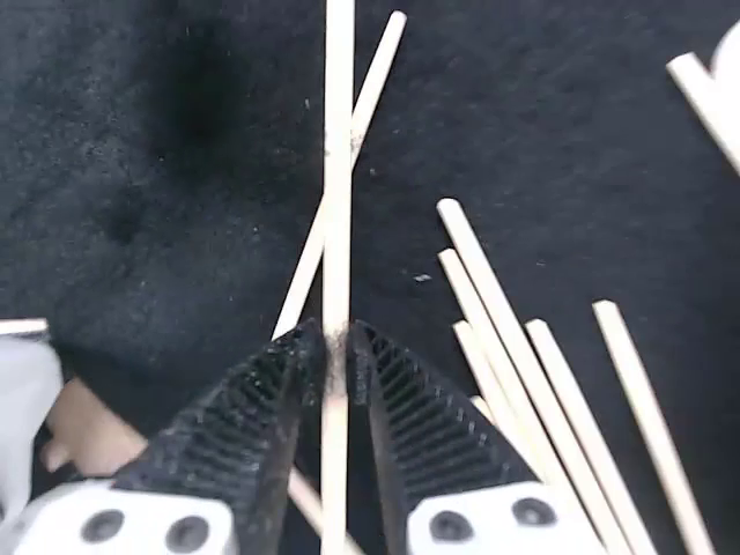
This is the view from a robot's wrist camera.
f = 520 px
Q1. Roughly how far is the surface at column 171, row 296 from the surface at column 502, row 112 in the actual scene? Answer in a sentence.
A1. A straight line from the surface at column 171, row 296 to the surface at column 502, row 112 would be 0.120 m long.

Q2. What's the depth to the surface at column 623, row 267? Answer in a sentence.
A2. In this image, the depth of the surface at column 623, row 267 is roughly 0.157 m.

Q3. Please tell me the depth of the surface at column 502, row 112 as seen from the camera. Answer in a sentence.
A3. Seen from the camera, the surface at column 502, row 112 lies at a depth of 0.159 m.

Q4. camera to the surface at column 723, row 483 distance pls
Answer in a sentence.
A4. The photo places the surface at column 723, row 483 at a depth of 0.154 m.

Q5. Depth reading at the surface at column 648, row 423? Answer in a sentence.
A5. The surface at column 648, row 423 has a depth from the camera of 0.156 m.

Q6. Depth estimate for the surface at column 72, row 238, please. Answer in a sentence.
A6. The surface at column 72, row 238 appears at a camera distance of 0.177 m.

